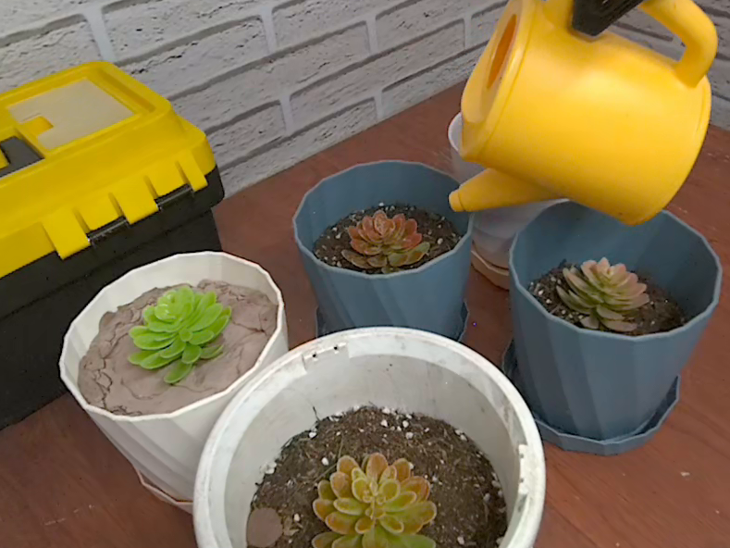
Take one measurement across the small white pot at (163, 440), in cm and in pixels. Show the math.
True size: about 14.2 cm
Opposite edges: (113, 443), (228, 255)
Size in pixels = sqrt((228 - 113)^2 + (443 - 255)^2) = 220 px
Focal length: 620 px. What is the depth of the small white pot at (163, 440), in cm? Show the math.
Depth = focal length * true size / size in pixels = 620 * 14.2 / 220 = 40.0 cm
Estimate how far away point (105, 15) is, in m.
0.586
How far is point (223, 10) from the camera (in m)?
0.660
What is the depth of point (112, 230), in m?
0.475
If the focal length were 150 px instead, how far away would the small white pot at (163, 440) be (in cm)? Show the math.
Depth = focal length * true size / size in pixels = 150 * 14.2 / 220 = 9.7 cm
